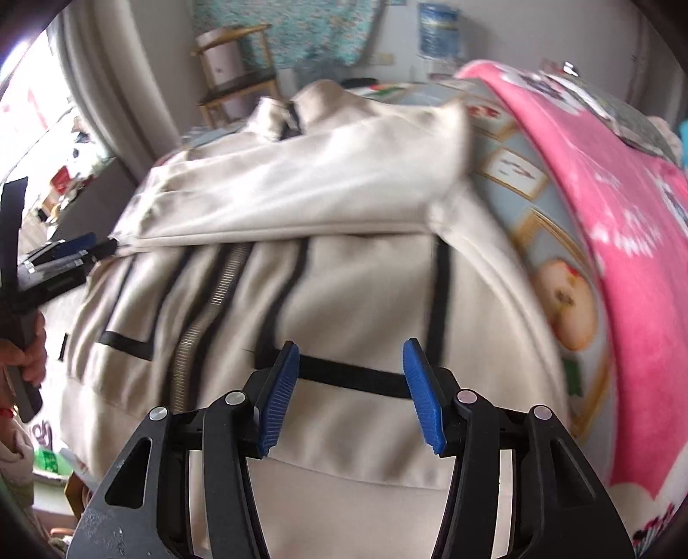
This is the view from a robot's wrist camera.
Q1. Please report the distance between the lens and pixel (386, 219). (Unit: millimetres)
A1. The depth of pixel (386, 219) is 178 mm.

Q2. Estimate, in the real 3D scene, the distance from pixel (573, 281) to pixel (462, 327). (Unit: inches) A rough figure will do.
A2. The vector from pixel (573, 281) to pixel (462, 327) has a length of 4 in.

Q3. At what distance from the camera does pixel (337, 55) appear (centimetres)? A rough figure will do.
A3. Relative to the camera, pixel (337, 55) sits at a depth of 124 cm.

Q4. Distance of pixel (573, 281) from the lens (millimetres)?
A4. Pixel (573, 281) lies at roughly 144 mm from the camera.

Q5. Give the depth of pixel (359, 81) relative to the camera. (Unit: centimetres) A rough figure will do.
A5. From where the picture was taken, pixel (359, 81) is about 129 cm away.

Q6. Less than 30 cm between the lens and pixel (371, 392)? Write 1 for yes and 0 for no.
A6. 1

